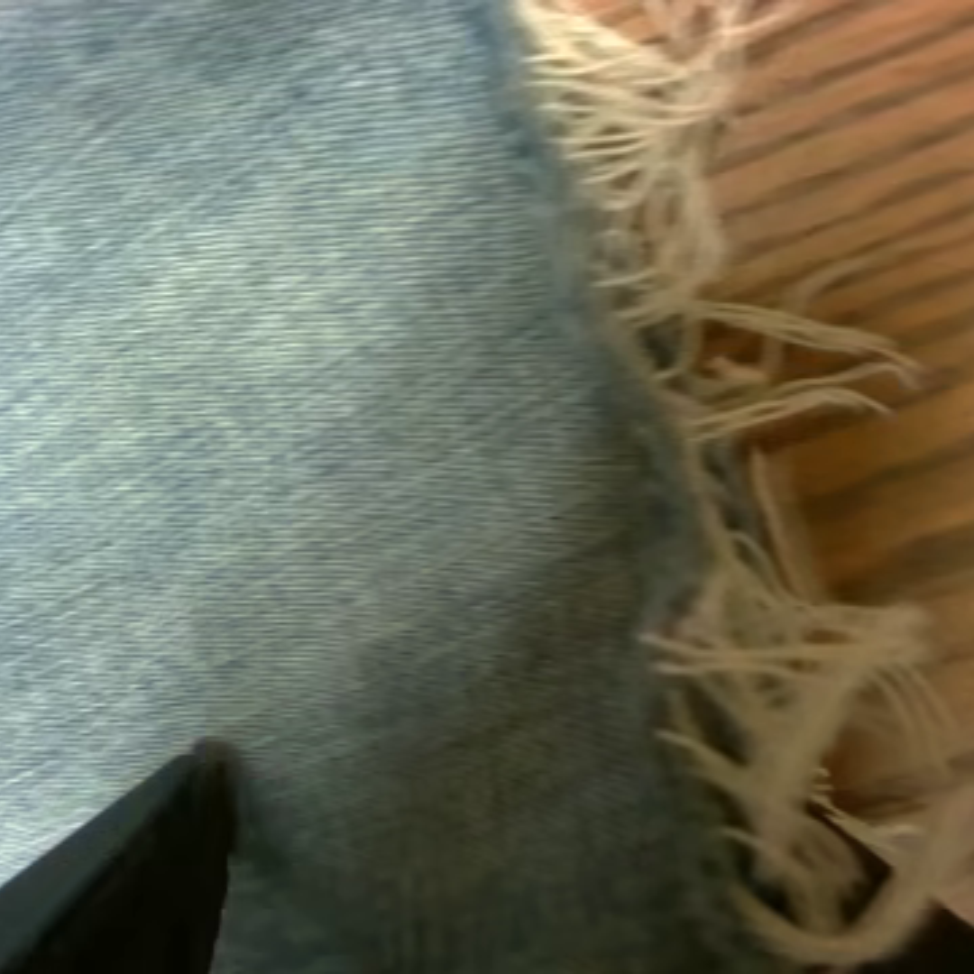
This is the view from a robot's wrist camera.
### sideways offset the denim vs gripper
Left: 37 millimeters.

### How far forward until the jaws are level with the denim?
Roughly 18 millimeters.

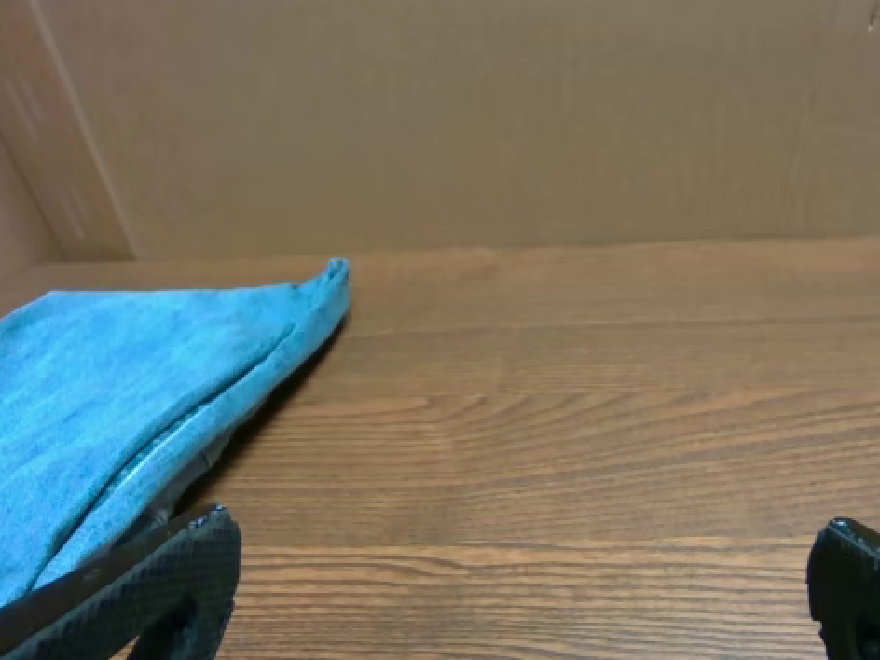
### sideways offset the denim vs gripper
Left: 272 millimeters.

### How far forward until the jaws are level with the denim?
Roughly 243 millimeters.

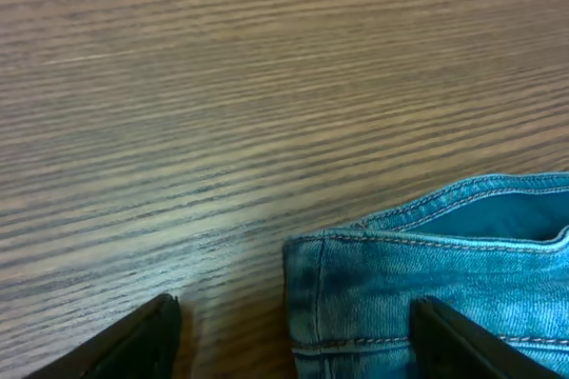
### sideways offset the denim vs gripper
Right: 62 millimeters.

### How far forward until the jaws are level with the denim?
Roughly 10 millimeters.

